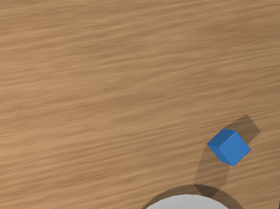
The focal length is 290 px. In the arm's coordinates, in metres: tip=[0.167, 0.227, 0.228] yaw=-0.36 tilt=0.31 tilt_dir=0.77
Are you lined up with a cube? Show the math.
Cube: at (228, 147)
Where the gripper would land: (74, 123)
Gap right in the picture ≈ 0.193 m
Gap up in the picture ≈ -0.038 m
Picture right, in the arm's axes = (cos(yaw), sin(yaw)) = (cos(-0.36), sin(-0.36)) = (0.936, -0.352)
Picture up, in the arm's axes = (-sin(yaw), cos(yaw)) = (0.352, 0.936)
Move = gap right × picture right + gap up × picture up = 0.193 × (0.936, -0.352) + (-0.038) × (0.352, 0.936) = (0.167, -0.104) m
Goal = tip + move = (0.167, 0.227) + (0.167, -0.104) = (0.334, 0.123) m
Distance to move = √(0.167² + (-0.104)²) = 0.197 m
Lined up (within 0.02 m)? 0.197 ≥ 0.02, so no
